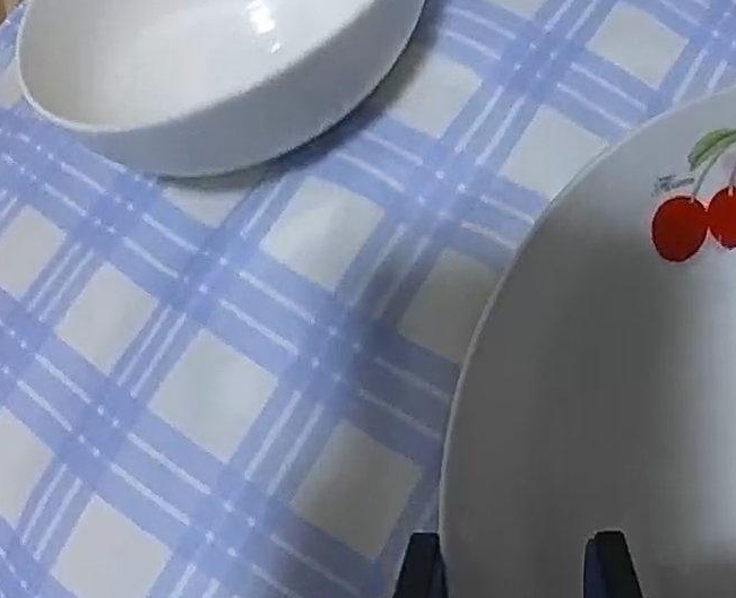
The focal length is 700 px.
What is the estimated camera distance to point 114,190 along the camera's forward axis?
9.29 inches

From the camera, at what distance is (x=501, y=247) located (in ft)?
0.657

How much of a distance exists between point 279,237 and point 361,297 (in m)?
0.034

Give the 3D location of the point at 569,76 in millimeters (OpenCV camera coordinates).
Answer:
(64, -75, 217)

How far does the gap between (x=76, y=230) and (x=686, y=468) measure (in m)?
0.207

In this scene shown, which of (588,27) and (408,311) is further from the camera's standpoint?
(588,27)

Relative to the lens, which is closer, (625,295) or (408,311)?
(625,295)

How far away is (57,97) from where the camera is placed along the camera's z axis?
0.647 feet

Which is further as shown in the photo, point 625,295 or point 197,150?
point 197,150

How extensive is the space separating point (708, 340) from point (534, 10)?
5.73 inches

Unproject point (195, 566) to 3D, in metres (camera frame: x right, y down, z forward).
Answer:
(-0.051, 0.072, 0.181)

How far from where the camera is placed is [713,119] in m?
0.130

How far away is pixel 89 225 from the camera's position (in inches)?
9.10

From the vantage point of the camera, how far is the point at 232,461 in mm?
191

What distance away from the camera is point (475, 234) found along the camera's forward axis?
20.3 cm

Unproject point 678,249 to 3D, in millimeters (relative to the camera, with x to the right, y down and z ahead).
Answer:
(65, -12, 137)

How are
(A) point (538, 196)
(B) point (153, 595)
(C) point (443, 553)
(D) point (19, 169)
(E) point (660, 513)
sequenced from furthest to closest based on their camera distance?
(D) point (19, 169) > (A) point (538, 196) > (B) point (153, 595) > (E) point (660, 513) > (C) point (443, 553)

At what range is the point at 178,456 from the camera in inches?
7.61

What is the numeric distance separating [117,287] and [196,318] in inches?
1.29

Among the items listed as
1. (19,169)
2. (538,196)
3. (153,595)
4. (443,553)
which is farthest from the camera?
(19,169)

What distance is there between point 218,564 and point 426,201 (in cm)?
12.1

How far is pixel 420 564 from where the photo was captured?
4.11 inches

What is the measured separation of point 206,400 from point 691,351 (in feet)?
0.435
